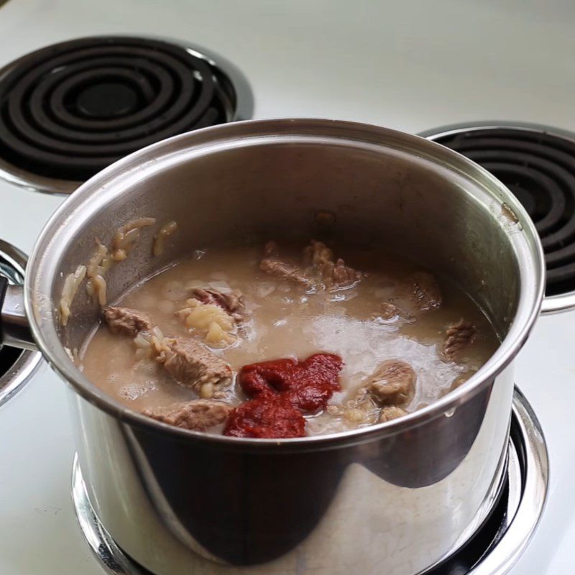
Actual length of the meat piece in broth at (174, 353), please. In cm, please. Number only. 5.8
